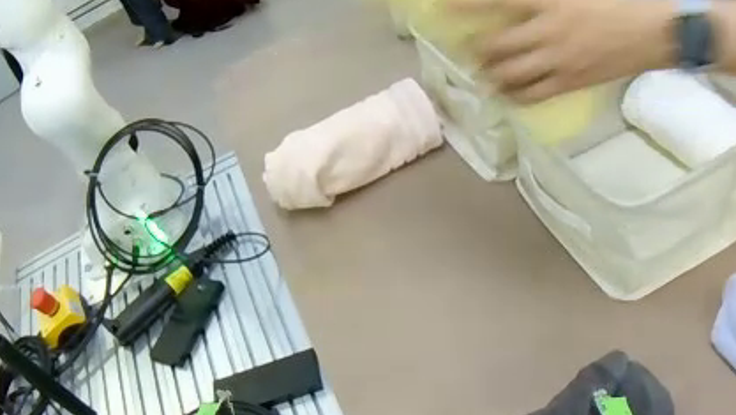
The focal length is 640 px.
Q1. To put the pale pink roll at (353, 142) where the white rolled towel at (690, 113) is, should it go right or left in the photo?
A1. right

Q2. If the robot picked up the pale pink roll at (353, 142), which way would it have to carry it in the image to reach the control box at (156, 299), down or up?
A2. down

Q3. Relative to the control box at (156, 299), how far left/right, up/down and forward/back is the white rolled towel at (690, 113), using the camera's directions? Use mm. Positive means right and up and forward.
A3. 720, 243, -247

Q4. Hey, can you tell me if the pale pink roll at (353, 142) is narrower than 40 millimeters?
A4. Nope.

